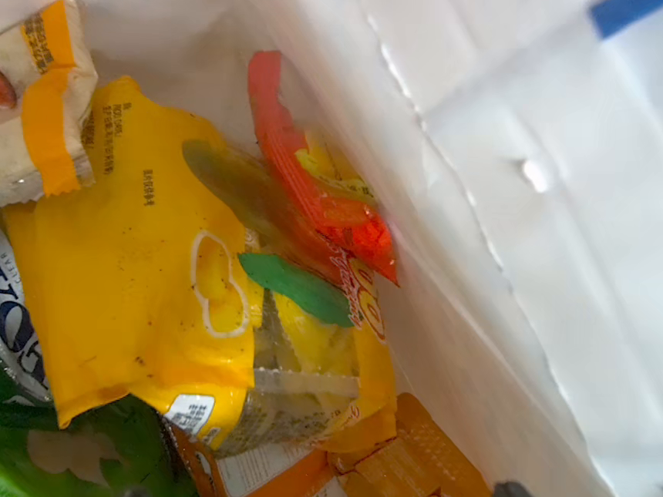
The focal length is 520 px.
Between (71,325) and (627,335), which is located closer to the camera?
(627,335)

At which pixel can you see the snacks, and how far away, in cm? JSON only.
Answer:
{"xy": [132, 273], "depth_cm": 16.4}

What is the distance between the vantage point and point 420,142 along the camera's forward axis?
0.114m

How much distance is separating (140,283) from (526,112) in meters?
0.122

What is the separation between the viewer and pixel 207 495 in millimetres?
235

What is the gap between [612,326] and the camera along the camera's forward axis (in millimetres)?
99

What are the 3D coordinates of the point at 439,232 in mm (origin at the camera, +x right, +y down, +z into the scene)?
(26, -4, 126)

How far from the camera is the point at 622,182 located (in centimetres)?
8.6

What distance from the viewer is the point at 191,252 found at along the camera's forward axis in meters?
0.177

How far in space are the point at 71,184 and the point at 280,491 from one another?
15.7 cm

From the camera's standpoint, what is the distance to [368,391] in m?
0.211

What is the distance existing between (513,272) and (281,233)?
11.9cm

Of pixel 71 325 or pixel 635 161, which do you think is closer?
pixel 635 161

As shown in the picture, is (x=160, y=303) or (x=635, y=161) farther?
(x=160, y=303)

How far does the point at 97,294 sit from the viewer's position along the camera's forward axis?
156 millimetres

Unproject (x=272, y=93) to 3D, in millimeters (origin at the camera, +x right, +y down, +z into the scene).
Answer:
(-24, -58, 205)

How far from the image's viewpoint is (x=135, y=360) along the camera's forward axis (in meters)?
0.150

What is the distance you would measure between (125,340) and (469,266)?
98 millimetres
